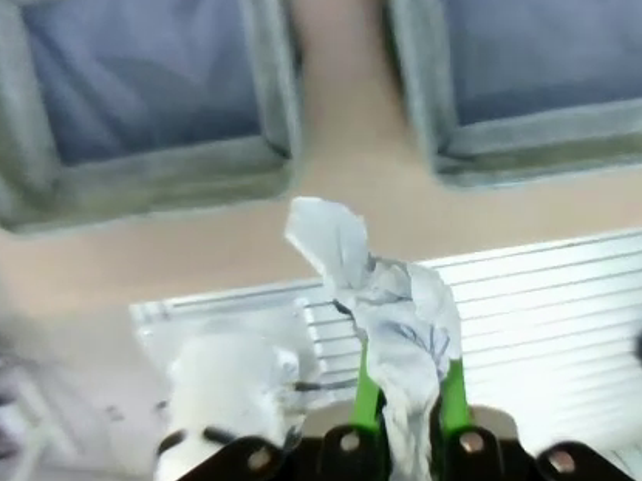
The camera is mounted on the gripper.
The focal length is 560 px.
In this photo, of point 330,90 and the paper located at 384,297, the one closer to the camera is the paper located at 384,297.
Comparing how far point 252,317 and point 135,3 are from the camera, the farther is point 252,317.
When point 565,192 and point 262,375 are compared by camera distance, the farther is point 262,375.
In the comparison between point 147,276 and point 204,308, the closer to the camera is point 147,276.
The estimated distance from point 135,3 to point 262,375 is 0.47 m.
